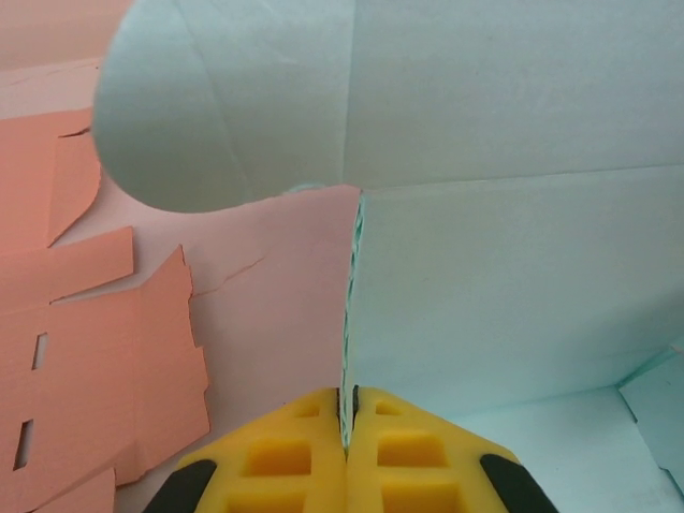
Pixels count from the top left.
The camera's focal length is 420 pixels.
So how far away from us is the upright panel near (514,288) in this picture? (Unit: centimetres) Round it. Somewhere near 11 cm.
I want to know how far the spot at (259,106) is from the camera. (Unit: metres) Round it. About 0.06 m from the camera.
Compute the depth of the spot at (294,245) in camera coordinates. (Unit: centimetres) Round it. 25 cm.
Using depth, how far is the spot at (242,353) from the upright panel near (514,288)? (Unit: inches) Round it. approx 6 in
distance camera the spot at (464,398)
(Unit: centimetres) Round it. Around 17 cm.
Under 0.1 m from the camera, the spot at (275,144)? yep
